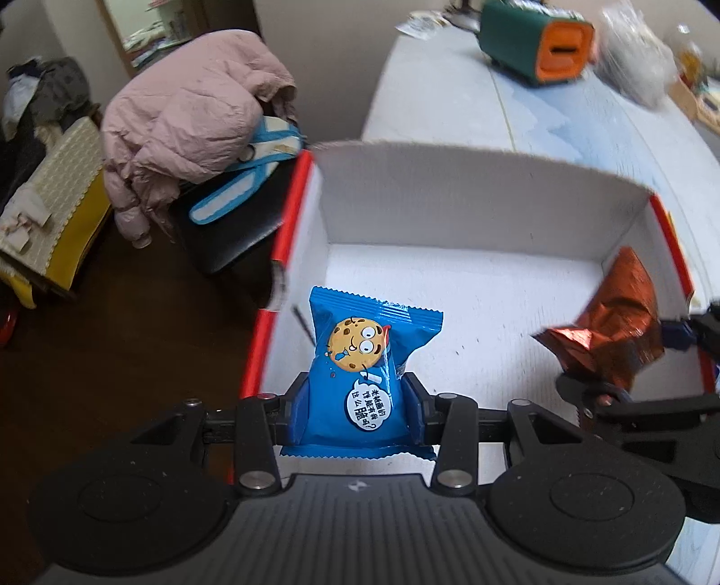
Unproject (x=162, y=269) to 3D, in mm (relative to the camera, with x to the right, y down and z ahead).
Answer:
(-770, -123, 1177)

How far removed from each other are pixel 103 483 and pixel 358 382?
0.096 meters

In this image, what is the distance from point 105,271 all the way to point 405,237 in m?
1.476

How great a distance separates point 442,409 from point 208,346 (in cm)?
106.1

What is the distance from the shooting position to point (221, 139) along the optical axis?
0.630 meters

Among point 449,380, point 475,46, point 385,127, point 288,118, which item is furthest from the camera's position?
point 288,118

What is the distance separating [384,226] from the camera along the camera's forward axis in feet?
0.890

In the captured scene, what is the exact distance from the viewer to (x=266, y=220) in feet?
2.344

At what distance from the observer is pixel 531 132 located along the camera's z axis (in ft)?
1.203

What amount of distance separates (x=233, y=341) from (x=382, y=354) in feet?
3.219

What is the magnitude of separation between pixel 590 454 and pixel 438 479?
38 mm

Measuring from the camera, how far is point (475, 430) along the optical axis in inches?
3.10

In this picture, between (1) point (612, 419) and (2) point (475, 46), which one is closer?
(1) point (612, 419)

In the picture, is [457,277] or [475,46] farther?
[475,46]

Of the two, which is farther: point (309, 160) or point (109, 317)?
point (109, 317)

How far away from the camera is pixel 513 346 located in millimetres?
242

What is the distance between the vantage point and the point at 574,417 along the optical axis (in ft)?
0.688

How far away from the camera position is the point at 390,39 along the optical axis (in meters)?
0.796

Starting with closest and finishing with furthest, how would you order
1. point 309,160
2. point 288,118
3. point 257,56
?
1. point 309,160
2. point 257,56
3. point 288,118

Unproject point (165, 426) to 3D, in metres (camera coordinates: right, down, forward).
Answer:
(-0.054, 0.036, 0.079)

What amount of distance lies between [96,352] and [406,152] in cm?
136.7

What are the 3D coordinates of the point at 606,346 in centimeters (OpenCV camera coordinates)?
(11.6, 2.2, 12.4)

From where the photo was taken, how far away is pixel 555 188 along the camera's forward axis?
0.209 meters
